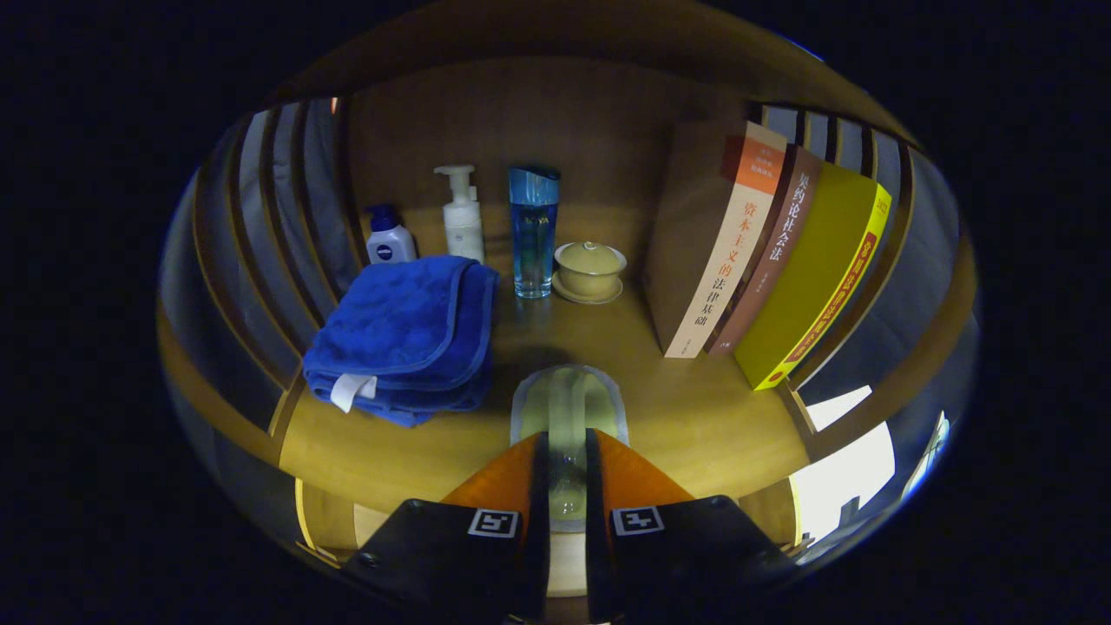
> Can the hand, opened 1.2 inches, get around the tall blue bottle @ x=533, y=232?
no
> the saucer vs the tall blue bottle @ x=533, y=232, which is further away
the saucer
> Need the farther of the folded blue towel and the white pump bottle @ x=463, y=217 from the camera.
the white pump bottle
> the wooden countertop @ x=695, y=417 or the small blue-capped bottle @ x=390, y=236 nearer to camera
the wooden countertop
